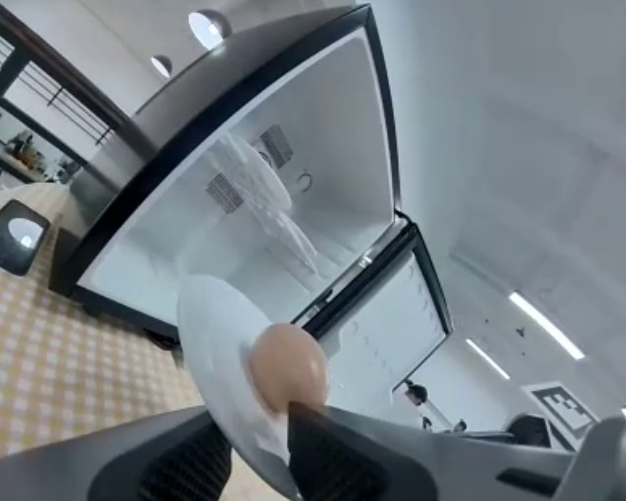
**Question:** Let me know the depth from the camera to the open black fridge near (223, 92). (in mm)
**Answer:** Approx. 190 millimetres.

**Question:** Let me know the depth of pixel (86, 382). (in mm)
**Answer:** Approx. 148 millimetres.

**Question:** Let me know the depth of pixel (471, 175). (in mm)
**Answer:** Approx. 2902 millimetres.

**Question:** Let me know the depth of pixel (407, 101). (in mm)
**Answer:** Approx. 1578 millimetres.

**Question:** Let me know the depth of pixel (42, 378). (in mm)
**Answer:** Approx. 109 millimetres.

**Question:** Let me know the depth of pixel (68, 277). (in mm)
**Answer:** Approx. 159 millimetres.

